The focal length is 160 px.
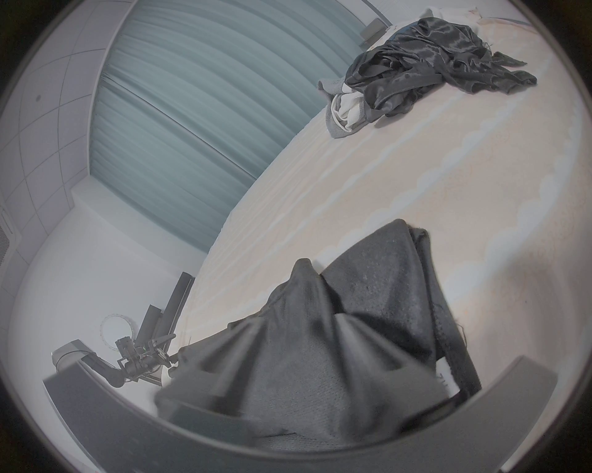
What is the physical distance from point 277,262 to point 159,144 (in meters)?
2.047

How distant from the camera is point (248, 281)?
268mm

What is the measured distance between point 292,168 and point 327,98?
210 millimetres

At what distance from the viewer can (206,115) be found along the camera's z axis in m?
1.136

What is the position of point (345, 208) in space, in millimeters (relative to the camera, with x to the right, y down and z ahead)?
(55, -32, 170)

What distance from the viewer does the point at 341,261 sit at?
0.409ft

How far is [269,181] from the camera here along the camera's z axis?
67.1 cm

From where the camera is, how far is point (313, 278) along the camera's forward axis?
0.434 feet

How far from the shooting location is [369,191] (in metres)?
0.154

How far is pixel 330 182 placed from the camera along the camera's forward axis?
0.225 m

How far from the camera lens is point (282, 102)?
1091 millimetres

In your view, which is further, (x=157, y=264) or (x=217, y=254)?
(x=157, y=264)

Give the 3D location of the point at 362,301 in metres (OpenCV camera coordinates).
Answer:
(0.045, 0.044, 0.100)

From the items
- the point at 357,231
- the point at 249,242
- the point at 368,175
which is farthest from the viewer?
the point at 249,242

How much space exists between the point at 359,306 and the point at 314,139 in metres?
0.508

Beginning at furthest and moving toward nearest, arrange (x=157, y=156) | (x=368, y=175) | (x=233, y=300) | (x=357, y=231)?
1. (x=157, y=156)
2. (x=233, y=300)
3. (x=368, y=175)
4. (x=357, y=231)

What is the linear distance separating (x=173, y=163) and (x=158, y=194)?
1.758 ft

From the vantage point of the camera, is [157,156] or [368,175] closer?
[368,175]

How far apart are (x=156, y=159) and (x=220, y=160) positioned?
0.829m

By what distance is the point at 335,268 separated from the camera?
12.6 cm

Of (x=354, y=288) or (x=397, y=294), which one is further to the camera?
(x=354, y=288)

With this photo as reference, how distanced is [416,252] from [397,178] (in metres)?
0.087

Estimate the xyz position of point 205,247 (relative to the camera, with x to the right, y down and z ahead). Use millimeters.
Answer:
(-1449, 167, 2355)
